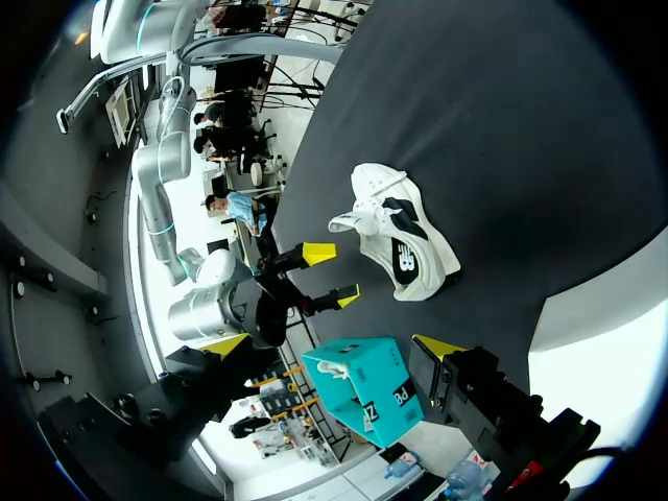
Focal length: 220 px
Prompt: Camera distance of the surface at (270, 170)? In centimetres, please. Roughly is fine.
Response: 301

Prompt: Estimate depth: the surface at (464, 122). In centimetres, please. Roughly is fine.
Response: 24

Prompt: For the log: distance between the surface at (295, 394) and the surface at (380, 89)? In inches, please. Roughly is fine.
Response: 126

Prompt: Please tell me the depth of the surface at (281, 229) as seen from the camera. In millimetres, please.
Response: 1086

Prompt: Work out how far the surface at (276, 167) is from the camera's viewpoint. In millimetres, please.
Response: 2953

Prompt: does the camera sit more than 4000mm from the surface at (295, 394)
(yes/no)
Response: No.

